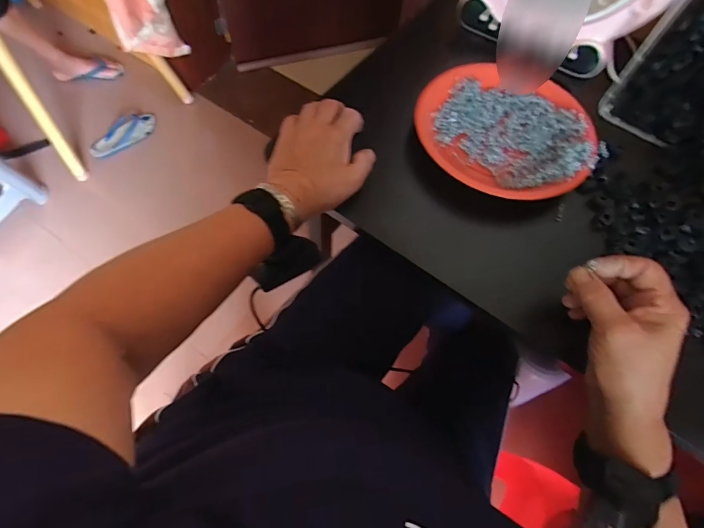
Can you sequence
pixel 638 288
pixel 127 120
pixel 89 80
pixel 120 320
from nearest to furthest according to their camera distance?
1. pixel 120 320
2. pixel 638 288
3. pixel 127 120
4. pixel 89 80

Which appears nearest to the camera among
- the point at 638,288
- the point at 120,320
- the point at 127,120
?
the point at 120,320

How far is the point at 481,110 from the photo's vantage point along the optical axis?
45.7 cm

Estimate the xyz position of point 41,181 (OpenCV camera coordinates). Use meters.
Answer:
(-1.015, -0.268, 1.279)

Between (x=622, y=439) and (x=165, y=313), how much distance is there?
1.165ft

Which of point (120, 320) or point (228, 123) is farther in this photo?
point (228, 123)

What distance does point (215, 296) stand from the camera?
33.0 cm

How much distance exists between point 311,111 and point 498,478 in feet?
2.149

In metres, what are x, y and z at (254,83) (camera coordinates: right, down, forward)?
(-0.384, -0.712, 1.545)

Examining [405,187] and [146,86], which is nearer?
[405,187]

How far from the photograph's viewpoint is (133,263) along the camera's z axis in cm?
29.6

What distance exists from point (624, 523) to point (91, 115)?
1.836 meters

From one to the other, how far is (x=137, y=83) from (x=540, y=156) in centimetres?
153.0

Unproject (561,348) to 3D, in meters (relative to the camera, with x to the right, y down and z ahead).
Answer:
(0.203, 0.081, 0.378)

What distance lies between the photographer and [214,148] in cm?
154.1

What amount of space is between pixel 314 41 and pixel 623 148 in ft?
4.216

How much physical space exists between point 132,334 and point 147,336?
0.013 meters

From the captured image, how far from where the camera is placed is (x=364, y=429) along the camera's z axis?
369mm

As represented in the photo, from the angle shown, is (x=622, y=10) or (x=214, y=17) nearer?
(x=622, y=10)

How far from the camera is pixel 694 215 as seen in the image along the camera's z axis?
1.306 feet

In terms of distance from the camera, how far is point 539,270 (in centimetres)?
40.6

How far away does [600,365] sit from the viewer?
0.300m

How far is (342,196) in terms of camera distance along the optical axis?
1.286 feet
